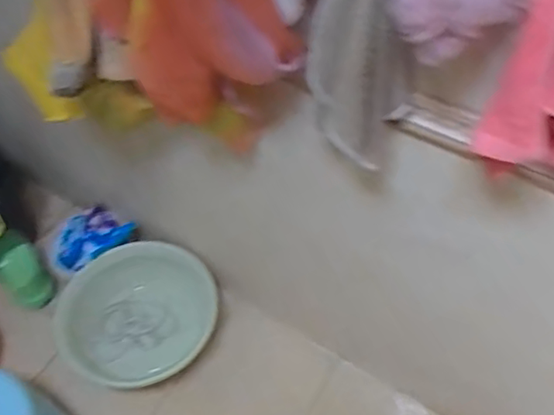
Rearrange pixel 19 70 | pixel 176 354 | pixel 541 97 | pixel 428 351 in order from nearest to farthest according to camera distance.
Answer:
pixel 541 97, pixel 19 70, pixel 428 351, pixel 176 354

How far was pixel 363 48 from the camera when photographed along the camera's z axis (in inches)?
25.09

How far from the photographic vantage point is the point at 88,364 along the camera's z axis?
1.43 metres

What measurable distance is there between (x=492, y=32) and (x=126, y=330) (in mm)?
1168

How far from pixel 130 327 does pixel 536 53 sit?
1196 mm

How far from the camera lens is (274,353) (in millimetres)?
1391

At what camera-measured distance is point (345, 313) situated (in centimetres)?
130.5

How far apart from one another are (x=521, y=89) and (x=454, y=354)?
799 millimetres

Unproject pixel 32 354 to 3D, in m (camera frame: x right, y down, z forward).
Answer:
(-0.606, 0.365, 1.469)

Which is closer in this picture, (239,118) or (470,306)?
(239,118)

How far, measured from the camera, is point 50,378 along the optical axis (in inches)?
52.83

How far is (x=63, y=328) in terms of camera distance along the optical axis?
1.47 m

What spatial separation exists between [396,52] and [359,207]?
0.47 metres

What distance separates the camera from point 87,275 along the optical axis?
4.828ft

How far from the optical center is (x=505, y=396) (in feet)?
3.82

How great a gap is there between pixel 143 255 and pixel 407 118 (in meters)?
0.92

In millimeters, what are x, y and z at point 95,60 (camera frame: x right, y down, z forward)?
(-257, -209, 843)

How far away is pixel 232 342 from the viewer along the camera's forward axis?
4.618ft

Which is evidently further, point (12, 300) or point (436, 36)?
point (12, 300)

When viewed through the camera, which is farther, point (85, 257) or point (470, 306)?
point (85, 257)

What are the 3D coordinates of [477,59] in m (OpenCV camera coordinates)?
(0.192, -0.142, 0.569)

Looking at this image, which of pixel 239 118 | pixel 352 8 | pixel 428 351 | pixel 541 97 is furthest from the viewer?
pixel 428 351

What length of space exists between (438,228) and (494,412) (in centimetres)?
46.0
